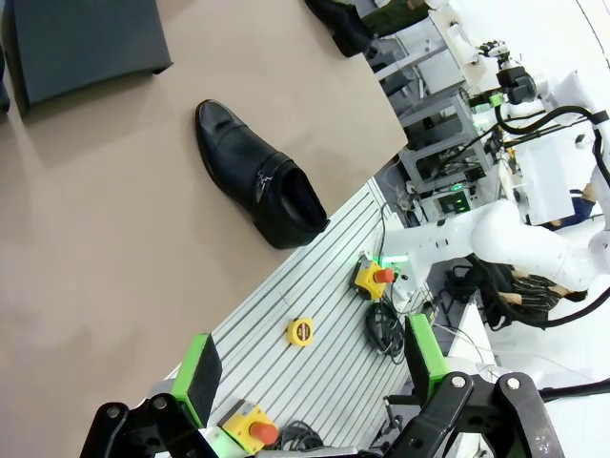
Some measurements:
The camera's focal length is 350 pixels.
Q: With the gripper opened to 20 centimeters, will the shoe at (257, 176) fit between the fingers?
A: Yes
